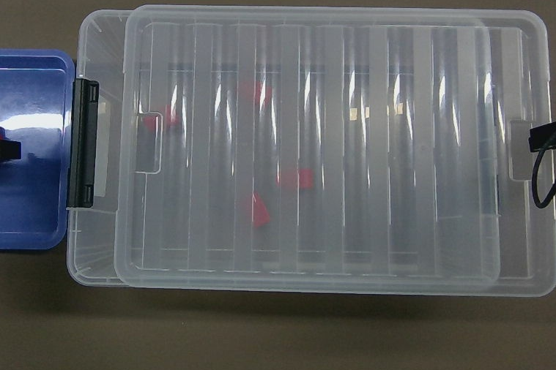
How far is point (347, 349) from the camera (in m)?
0.818
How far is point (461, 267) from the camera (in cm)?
66.2
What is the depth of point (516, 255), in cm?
65.8
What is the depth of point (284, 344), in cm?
81.8
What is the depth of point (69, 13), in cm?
88.8
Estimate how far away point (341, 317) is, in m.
0.826
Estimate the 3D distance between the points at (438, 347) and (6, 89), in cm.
84.7
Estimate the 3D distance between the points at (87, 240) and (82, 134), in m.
0.225
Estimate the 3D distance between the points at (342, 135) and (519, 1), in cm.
47.9
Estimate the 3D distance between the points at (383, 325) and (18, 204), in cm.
63.8
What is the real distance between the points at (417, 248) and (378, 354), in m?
0.253
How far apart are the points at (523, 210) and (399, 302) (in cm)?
26.5
